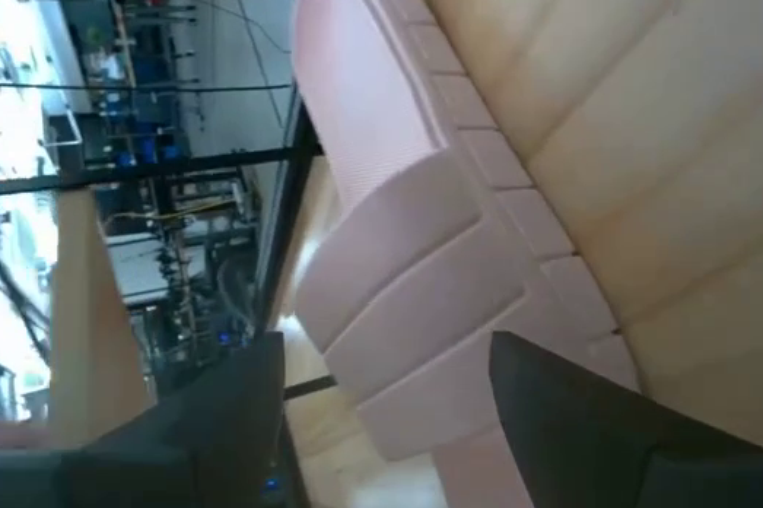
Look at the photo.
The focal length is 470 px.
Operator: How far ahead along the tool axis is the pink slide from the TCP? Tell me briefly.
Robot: Roughly 2.6 cm.
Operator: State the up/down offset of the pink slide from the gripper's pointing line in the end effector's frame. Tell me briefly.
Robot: Estimate: 1.0 cm up.
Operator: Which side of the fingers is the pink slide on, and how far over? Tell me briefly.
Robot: Roughly 1.6 cm right for the pink slide.
